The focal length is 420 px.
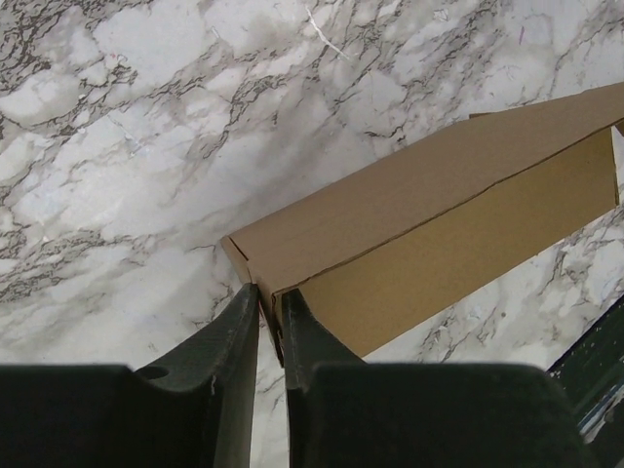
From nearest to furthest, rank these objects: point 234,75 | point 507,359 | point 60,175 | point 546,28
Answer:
point 60,175, point 234,75, point 546,28, point 507,359

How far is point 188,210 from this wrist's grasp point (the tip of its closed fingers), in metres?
0.11

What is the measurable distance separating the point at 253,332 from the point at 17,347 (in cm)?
17.7

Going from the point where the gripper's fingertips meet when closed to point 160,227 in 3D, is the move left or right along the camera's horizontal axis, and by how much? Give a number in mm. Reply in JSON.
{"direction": "left", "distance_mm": 71}

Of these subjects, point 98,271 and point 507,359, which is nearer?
point 98,271

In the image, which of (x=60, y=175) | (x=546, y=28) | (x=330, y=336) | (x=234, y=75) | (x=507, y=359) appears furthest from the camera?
(x=507, y=359)

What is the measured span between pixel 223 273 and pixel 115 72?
124 millimetres

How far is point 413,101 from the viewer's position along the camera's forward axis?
27.8cm

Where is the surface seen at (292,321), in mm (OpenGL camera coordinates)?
(-5, -22, -105)

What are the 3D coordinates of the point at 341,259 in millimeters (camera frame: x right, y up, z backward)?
(9, -8, -130)

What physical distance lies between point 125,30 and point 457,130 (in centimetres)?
19.7

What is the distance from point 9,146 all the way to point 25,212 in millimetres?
34

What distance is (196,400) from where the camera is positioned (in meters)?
0.05

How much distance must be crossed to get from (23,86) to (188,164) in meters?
0.09

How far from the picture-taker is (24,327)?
0.711 ft

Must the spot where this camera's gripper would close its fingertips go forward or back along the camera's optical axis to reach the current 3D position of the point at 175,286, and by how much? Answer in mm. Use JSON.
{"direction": "forward", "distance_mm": 92}

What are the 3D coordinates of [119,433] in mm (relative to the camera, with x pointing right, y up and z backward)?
(-16, -17, -34)

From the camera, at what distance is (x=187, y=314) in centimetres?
24.5

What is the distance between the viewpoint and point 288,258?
149mm

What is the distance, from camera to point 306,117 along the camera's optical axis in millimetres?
255

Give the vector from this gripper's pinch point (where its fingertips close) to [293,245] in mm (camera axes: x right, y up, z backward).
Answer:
(7, 16, -14)

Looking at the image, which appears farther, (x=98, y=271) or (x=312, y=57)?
(x=312, y=57)

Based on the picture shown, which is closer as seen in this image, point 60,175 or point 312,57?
point 60,175

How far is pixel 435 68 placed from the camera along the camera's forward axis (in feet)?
0.92

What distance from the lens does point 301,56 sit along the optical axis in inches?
9.82

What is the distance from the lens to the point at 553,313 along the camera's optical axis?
341 millimetres

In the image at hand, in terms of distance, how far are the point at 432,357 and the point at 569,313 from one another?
0.13 meters
